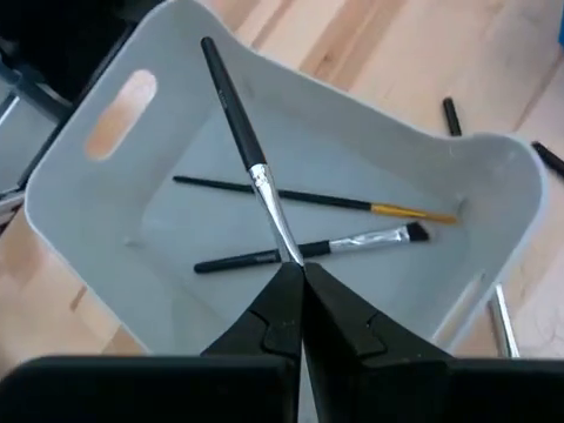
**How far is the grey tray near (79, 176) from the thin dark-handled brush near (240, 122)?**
~4.6 inches

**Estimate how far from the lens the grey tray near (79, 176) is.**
~7.8 inches

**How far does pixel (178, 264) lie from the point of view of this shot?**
~9.3 inches

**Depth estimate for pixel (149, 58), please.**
~7.8 inches

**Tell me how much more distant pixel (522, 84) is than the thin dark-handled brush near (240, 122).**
~3.2 inches

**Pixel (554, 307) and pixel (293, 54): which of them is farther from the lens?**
pixel (293, 54)

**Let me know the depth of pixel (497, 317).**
~7.3 inches

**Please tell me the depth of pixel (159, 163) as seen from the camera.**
~9.6 inches

